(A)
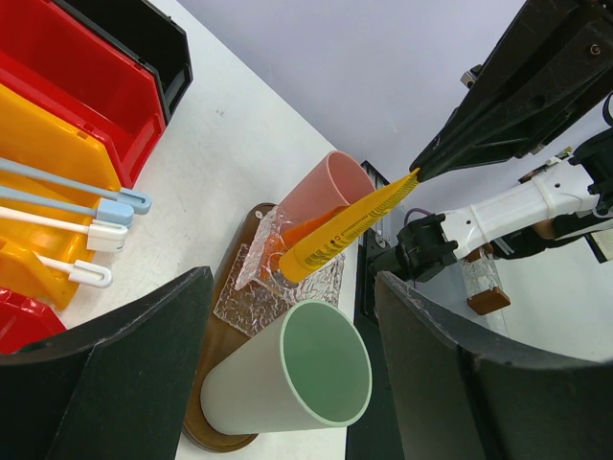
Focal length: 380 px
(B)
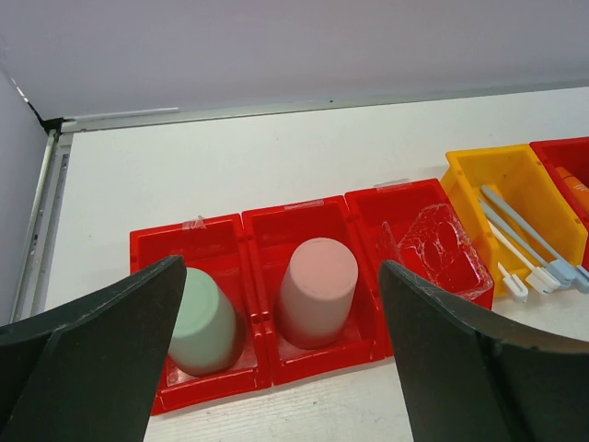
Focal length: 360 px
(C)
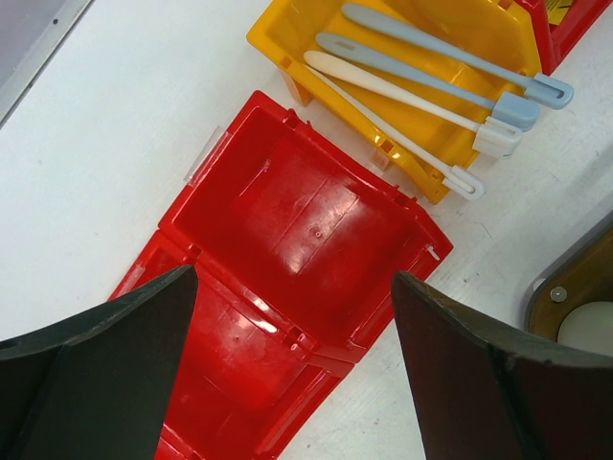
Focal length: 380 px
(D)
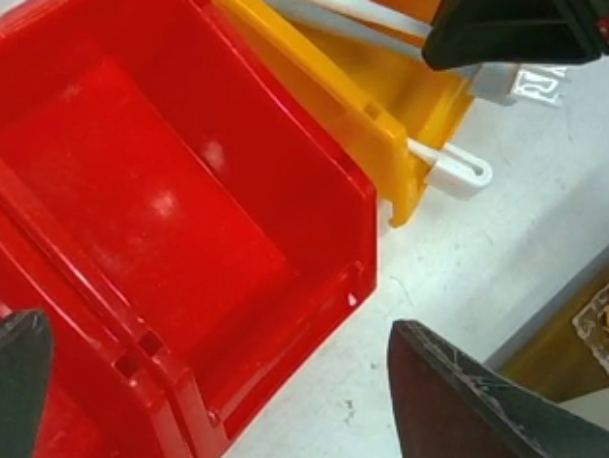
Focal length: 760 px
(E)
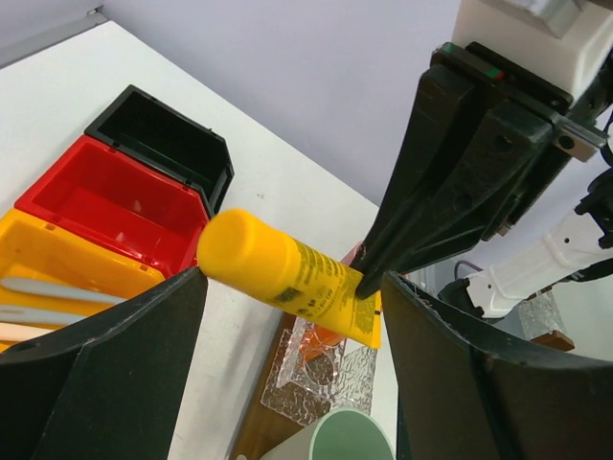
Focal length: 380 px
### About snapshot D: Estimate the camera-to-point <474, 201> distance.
The range from the camera to point <474, 201> is 44.2 centimetres.

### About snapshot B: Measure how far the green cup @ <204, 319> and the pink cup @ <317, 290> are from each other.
The segment joining the green cup @ <204, 319> and the pink cup @ <317, 290> has a length of 9.6 centimetres.

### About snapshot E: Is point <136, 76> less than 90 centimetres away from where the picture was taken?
Yep

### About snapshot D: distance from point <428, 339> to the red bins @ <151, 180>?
The distance separating point <428, 339> and the red bins @ <151, 180> is roughly 25.0 centimetres.

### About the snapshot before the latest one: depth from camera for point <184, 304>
Along the camera's viewing axis, point <184, 304> is 34.5 centimetres out.

